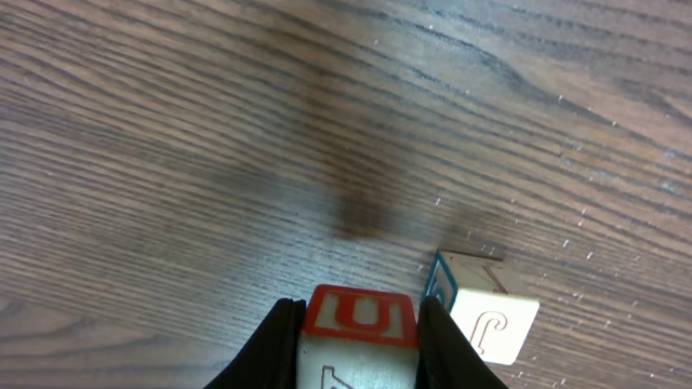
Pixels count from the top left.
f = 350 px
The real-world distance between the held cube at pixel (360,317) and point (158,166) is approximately 10 cm.
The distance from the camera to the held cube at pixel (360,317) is 8 cm.
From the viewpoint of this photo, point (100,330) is 16 cm away.
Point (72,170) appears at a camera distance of 14 cm.
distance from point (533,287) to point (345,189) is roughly 10 cm
